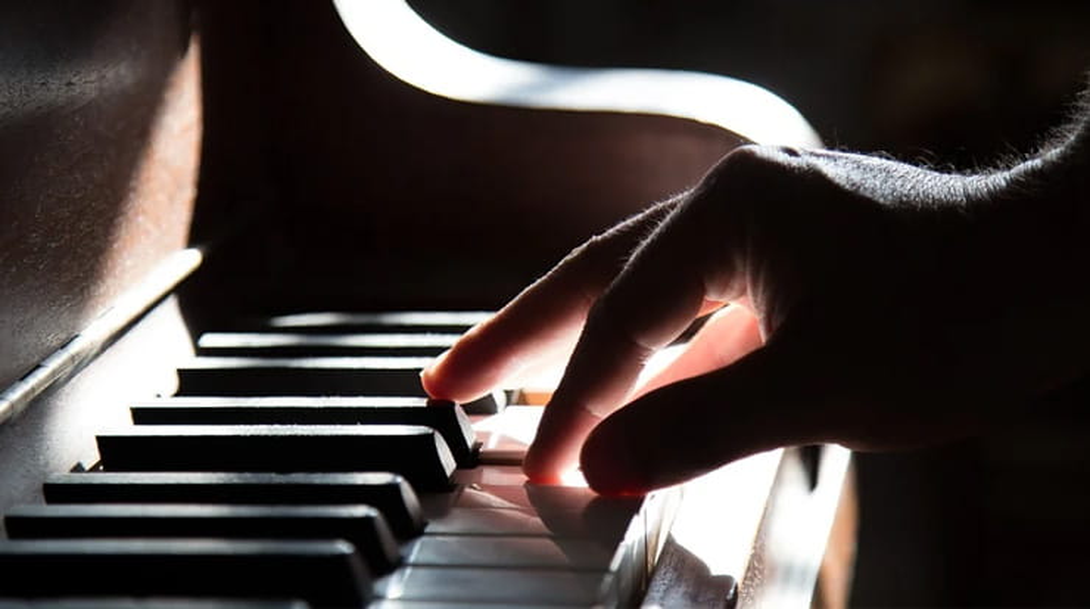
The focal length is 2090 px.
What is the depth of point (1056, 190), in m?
0.566
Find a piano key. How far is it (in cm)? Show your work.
Location: (243, 490)
Endpoints: (46, 484), (417, 499)
Size in the image = √((417 − 46)² + (499 − 484)²) = 371 px
True size ≈ 9.2 cm
Distance from the camera = focal length × true size / size in the image = 2090 × 9.2 / 371 = 51.8 cm
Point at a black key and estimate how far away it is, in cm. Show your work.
Location: (211, 525)
Endpoints: (5, 516), (391, 534)
Size in the image = √((391 − 5)² + (534 − 516)²) = 386 px
True size ≈ 9.2 cm
Distance from the camera = focal length × true size / size in the image = 2090 × 9.2 / 386 = 49.8 cm
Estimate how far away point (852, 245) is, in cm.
54.8
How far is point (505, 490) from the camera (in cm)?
54.7
